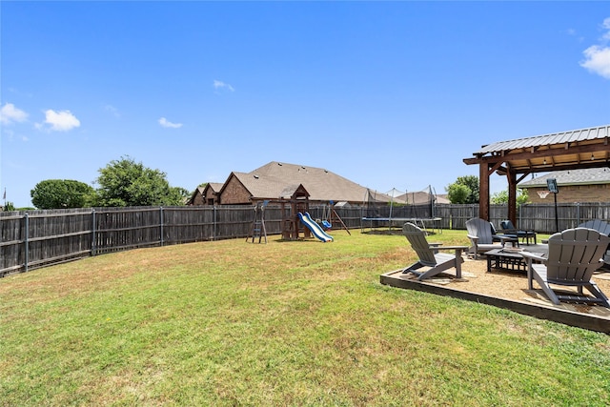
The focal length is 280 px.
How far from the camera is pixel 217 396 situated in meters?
2.10

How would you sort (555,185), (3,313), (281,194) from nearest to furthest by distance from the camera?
(3,313) < (555,185) < (281,194)

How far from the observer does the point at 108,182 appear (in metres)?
23.0

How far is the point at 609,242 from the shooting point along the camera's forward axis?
10.6 feet

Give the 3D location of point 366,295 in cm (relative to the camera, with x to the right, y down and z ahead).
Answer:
(97, 145, 439)

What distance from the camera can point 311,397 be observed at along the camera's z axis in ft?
6.76

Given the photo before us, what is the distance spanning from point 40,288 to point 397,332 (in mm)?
6644

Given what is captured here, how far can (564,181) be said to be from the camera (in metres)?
18.3

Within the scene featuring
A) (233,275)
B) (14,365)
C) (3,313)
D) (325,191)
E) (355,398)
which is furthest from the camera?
(325,191)

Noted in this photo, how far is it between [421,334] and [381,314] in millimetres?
658

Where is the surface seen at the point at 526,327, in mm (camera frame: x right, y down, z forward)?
(2495, 1395, 3121)

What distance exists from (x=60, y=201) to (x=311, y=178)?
4946 cm

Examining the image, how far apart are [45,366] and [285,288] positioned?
3141 millimetres

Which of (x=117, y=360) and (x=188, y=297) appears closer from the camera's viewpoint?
(x=117, y=360)

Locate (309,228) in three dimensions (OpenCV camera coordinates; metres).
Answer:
(0.22, 1.28, 14.29)

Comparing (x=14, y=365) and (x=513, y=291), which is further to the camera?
(x=513, y=291)

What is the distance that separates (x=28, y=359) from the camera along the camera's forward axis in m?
2.73

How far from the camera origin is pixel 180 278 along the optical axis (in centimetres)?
591

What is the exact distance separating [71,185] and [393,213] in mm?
58793

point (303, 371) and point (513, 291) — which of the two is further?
point (513, 291)

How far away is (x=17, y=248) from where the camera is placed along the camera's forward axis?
6.94 metres

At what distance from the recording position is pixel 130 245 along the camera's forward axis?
36.7ft

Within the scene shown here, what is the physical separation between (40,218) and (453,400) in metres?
9.99
